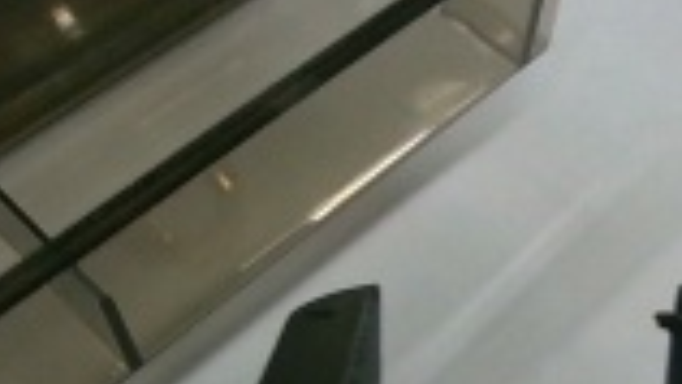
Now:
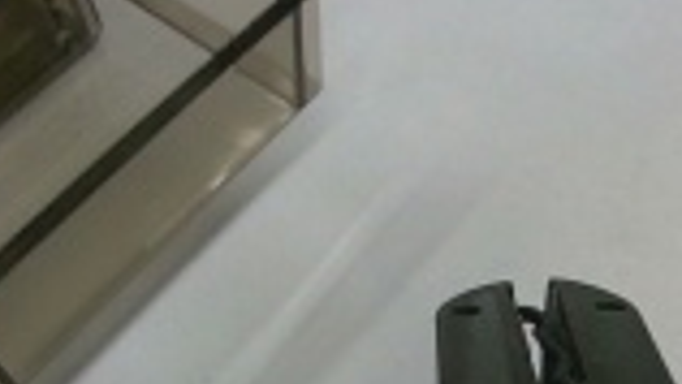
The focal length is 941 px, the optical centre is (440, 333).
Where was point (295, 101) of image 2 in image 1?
[516, 55]
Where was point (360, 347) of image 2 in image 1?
[548, 373]
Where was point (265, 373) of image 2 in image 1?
out of view
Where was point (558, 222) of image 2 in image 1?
out of view
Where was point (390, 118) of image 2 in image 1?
[598, 109]
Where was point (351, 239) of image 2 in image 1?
[544, 242]
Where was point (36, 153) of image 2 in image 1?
[182, 102]
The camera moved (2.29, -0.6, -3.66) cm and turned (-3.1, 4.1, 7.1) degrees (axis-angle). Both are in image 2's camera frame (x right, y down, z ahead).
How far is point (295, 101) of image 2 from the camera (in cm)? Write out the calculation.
Match in image 1: (516, 55)
Lens distortion: small
Corrected for the turn = (516, 55) rotated by (3.1, -4.1, -7.1) degrees = (411, -4)
Parallax in x = 411 - 295 = 116 px
Pixels from centre = 411 - 440 = -29 px
Depth = (focal length * move right - pixels from centre * move ahead) / parallax = (941 * 2.29 - (-29) * (-3.66)) / 116 = (2154.89 - 106.14) / 116 = 2048.75 / 116 = 17.7 cm
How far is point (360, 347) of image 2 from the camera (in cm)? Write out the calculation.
Match in image 1: (548, 373)
Lens distortion: small
Corrected for the turn = (548, 373) rotated by (3.1, -4.1, -7.1) degrees = (481, 313)
Parallax in x = 481 - 360 = 121 px
Pixels from centre = 481 - 440 = 41 px
Depth = (focal length * move right - pixels from centre * move ahead) / parallax = (941 * 2.29 - 41 * (-3.66)) / 121 = (2154.89 - (-150.06)) / 121 = 2304.95 / 121 = 19.0 cm
